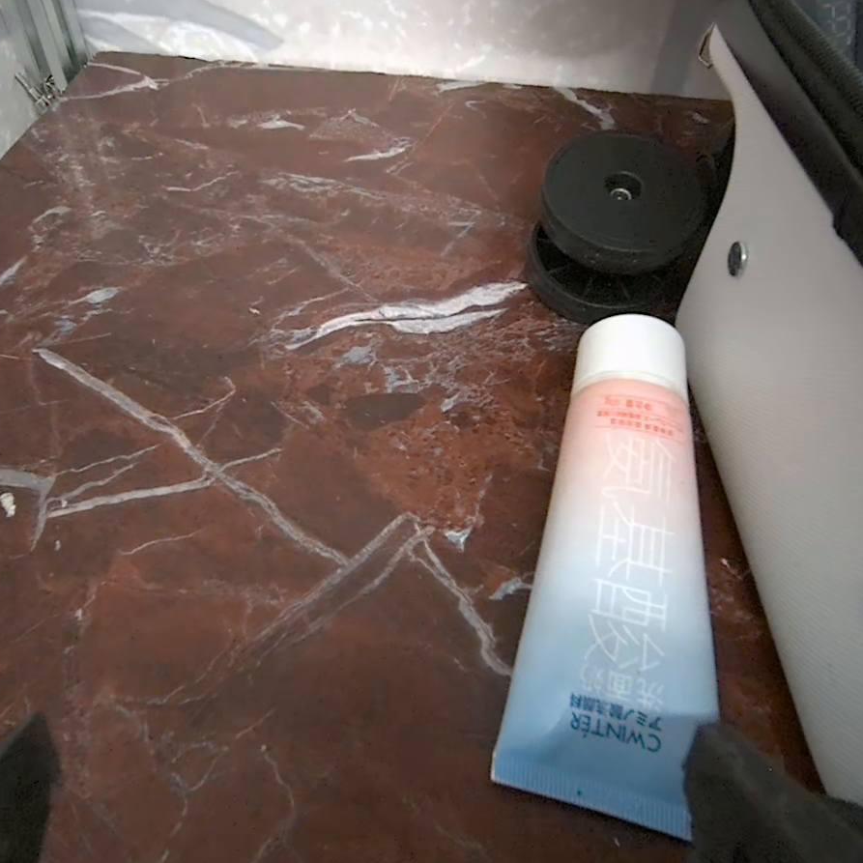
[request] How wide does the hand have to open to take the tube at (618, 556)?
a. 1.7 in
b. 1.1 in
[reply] a
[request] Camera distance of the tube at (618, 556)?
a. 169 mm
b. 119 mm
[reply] a
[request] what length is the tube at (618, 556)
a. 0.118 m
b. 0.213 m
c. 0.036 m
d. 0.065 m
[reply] a
